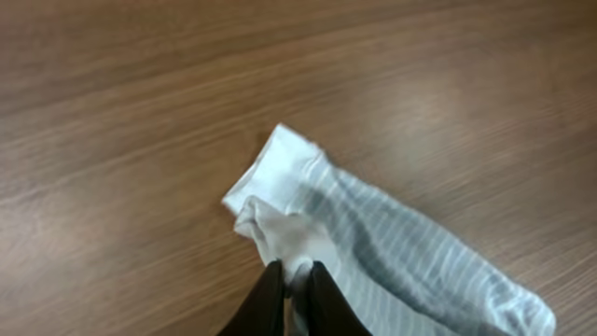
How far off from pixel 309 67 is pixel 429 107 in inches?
4.30

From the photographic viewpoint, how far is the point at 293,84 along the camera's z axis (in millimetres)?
223

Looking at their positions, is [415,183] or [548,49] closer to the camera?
[415,183]

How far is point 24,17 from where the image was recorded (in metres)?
0.179

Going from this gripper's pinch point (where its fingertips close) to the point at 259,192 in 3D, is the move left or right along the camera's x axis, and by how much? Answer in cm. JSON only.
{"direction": "left", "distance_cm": 2.6}

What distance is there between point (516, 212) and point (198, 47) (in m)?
0.304

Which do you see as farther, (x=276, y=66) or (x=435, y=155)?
(x=435, y=155)

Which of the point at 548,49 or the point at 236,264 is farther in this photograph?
the point at 548,49

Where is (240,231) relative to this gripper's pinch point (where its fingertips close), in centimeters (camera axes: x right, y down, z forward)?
(-3.9, 0.9, 11.2)

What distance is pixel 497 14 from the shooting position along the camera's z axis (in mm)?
282

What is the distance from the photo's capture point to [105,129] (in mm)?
188

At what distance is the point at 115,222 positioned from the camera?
0.187 meters

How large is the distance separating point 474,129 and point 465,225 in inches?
3.35

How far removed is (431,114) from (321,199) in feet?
0.404

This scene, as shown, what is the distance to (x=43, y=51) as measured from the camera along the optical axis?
18.1 centimetres

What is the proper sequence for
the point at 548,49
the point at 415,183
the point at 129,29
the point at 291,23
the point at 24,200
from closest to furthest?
1. the point at 24,200
2. the point at 129,29
3. the point at 291,23
4. the point at 415,183
5. the point at 548,49

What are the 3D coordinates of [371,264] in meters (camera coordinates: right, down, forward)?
(0.054, 0.072, 0.226)

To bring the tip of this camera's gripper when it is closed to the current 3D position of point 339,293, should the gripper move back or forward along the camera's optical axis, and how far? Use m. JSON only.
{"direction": "back", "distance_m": 0.024}

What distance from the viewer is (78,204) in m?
0.182

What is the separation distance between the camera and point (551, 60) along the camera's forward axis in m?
0.299

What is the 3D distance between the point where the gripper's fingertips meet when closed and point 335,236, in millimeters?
129

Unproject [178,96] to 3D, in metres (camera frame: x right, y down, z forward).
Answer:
(-0.080, -0.048, 0.201)

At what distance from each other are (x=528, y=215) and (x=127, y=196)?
1.102 feet

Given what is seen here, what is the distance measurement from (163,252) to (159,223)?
1.9 cm

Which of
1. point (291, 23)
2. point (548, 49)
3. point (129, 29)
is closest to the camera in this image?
point (129, 29)

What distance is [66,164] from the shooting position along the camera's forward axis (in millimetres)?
181

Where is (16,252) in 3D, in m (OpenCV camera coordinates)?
(-0.162, 0.048, 0.172)
